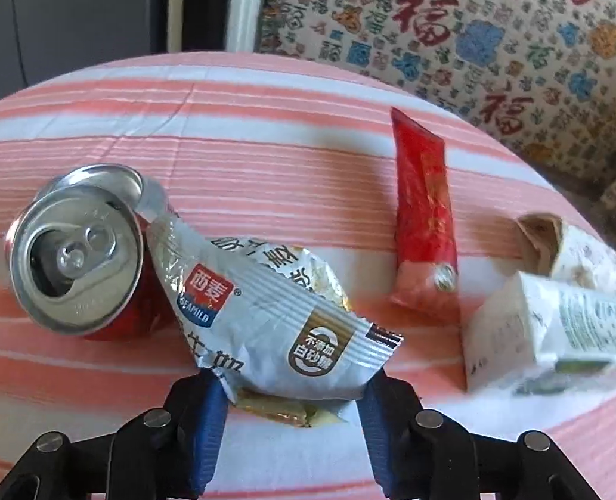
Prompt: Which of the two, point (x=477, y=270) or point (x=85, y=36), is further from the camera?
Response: Point (x=85, y=36) is more distant.

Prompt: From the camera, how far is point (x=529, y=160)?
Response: Around 668 mm.

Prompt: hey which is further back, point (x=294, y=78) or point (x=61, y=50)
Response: My answer is point (x=61, y=50).

